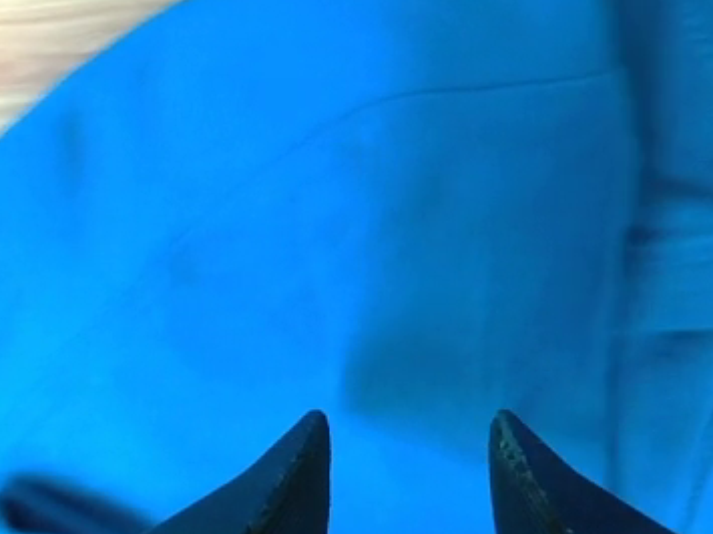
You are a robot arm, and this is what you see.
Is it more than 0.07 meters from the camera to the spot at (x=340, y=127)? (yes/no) Yes
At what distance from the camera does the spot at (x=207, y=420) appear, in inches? Estimated at 6.6 inches.
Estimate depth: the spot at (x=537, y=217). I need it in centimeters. Close to 13.7 centimeters.
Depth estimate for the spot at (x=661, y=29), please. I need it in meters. The spot at (x=661, y=29) sits about 0.121 meters away.
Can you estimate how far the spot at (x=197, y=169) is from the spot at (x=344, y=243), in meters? They're about 0.030 meters apart.
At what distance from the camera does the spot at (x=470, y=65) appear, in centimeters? Close to 13.0 centimeters.
